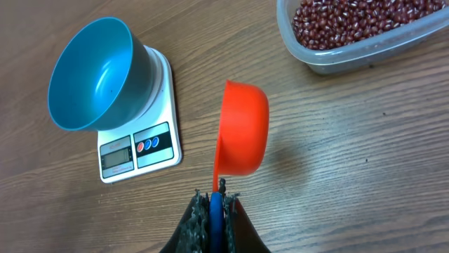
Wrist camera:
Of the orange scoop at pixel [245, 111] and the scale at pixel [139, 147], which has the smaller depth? the orange scoop
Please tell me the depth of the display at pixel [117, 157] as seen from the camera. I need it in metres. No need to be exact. 0.36 m
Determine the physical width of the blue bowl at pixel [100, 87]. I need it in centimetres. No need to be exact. 16 cm
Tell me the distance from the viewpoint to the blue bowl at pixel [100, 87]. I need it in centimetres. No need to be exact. 38 cm
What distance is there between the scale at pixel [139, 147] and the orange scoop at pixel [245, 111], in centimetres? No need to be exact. 26 cm
